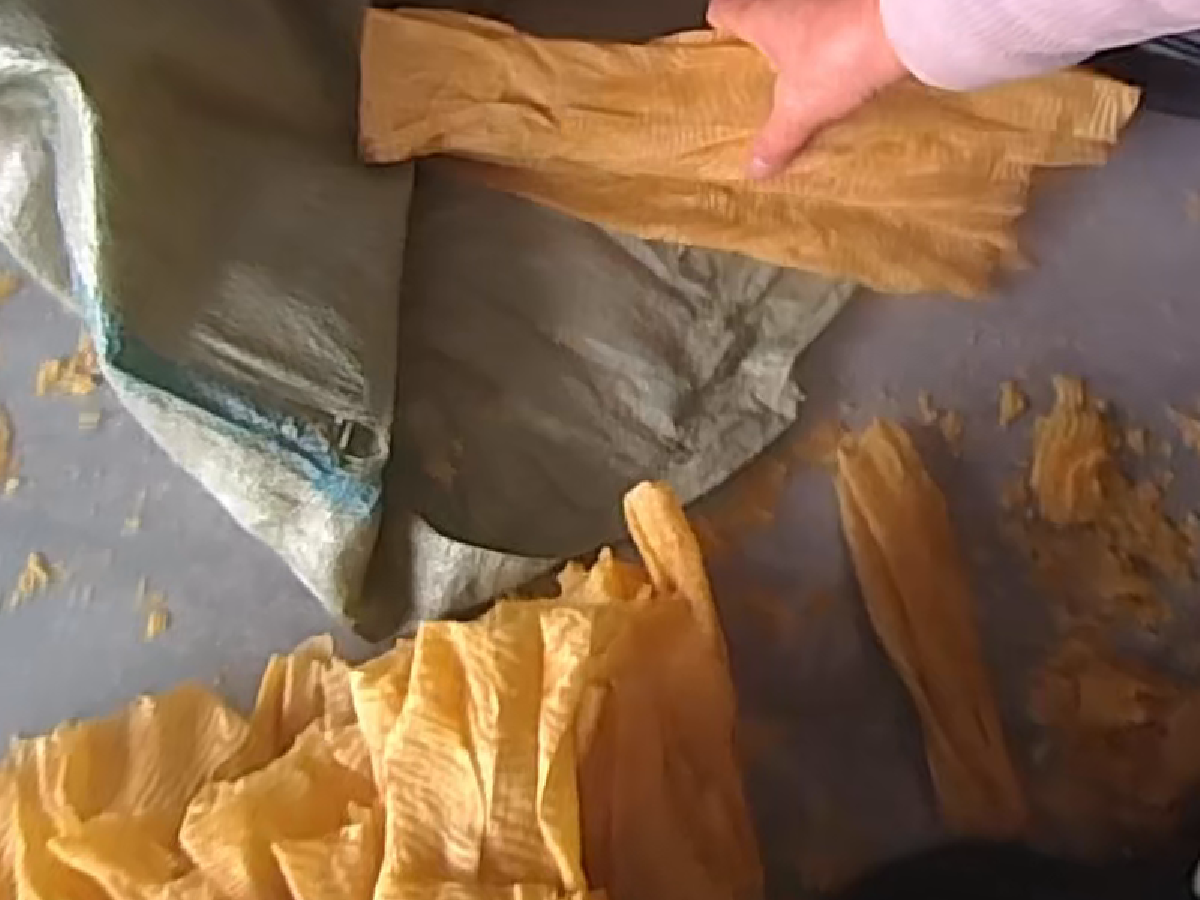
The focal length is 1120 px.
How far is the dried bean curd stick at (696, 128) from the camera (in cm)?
56.2
